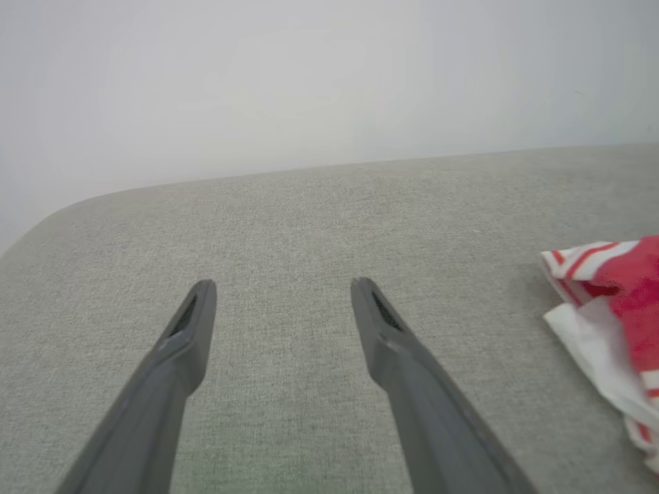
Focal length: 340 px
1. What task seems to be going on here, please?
Possibly handling or folding cloth
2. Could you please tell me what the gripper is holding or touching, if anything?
Nothing
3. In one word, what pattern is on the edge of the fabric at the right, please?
Stripes
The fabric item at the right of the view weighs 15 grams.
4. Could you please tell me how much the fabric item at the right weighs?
15 grams
5. Please report the distance between the lens and the point at (151, 55).
0.429 meters
6. Need the camera-distance difference: the point at (106, 186) minus the point at (234, 38).
0.095 meters
7. Identify whichever of the point at (414, 287) and the pale wall at (191, 83) lies farther from the camera.
the pale wall at (191, 83)
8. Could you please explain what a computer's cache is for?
A cache keeps frequently used data close at hand so that it can be accessed more quickly.
9. How much is the distance from the pale wall at (191, 83) to the point at (185, 156)?
0.115 meters
